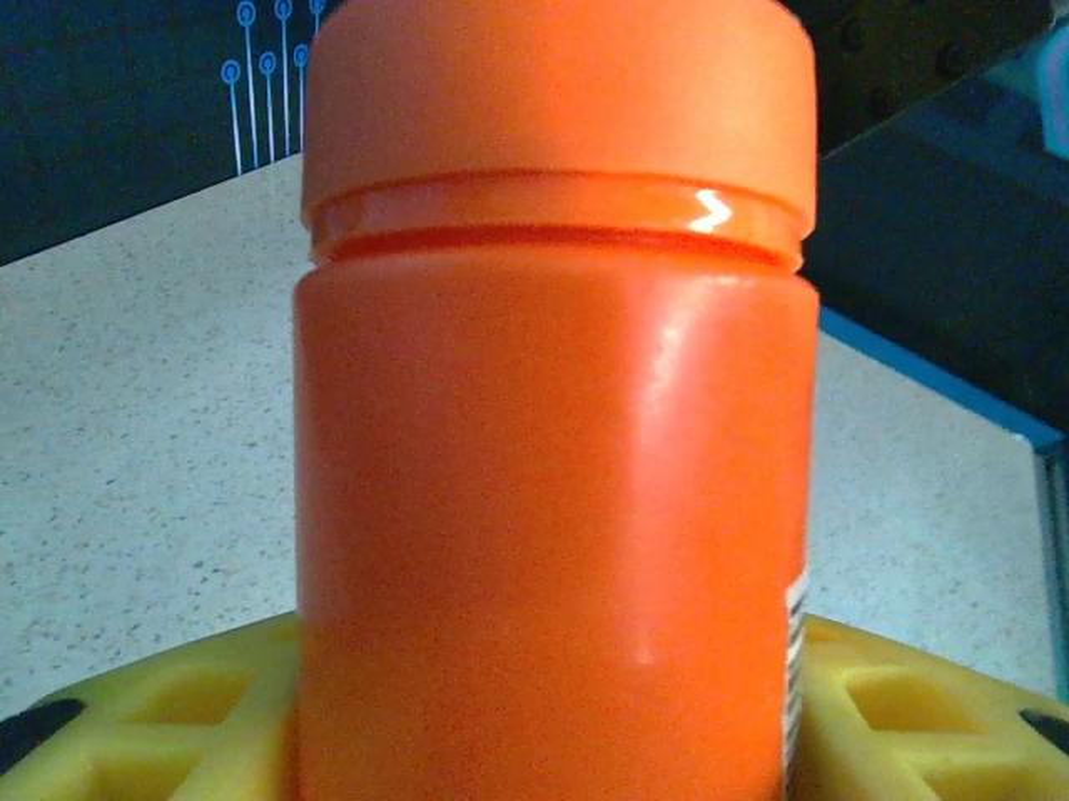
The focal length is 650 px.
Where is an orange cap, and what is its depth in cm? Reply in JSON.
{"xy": [692, 90], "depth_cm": 4.9}
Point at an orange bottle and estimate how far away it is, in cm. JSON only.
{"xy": [558, 312], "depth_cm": 4.7}
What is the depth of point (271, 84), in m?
0.53
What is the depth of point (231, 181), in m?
0.54
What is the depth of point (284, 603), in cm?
31.8
